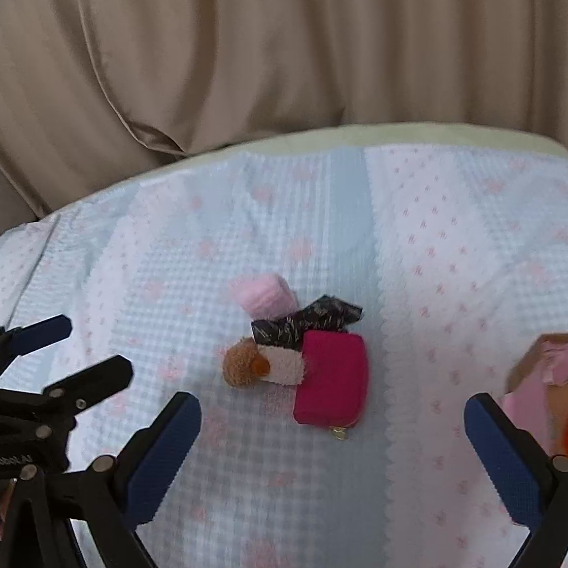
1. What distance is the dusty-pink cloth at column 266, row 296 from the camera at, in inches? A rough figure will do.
About 12 inches.
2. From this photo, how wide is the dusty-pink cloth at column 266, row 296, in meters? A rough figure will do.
Best guess: 0.06 meters.
